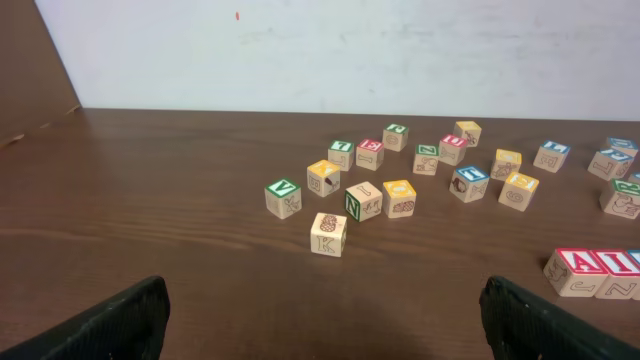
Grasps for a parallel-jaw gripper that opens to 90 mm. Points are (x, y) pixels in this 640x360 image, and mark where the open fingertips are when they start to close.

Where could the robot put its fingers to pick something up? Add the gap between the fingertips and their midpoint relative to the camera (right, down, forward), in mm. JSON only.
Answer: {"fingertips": [[339, 197], [377, 225]], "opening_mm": 63, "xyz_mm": [40, 35, 366]}

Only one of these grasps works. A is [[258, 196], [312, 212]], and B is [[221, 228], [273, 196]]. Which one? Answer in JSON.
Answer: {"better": "A", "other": "finger_hits_object"}

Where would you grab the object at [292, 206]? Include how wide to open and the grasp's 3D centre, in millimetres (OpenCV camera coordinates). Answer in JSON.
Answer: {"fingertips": [[262, 197], [307, 211]], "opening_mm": 61, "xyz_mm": [-44, 28, 377]}

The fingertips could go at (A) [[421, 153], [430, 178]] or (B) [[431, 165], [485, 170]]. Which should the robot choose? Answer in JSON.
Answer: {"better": "A", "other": "finger_hits_object"}

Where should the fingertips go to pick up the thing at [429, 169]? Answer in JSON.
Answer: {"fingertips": [[405, 163], [443, 167]]}

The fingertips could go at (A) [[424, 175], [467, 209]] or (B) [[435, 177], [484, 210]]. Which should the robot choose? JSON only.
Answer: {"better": "B", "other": "slips"}

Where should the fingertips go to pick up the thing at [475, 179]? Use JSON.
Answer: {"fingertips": [[444, 196], [492, 185]]}

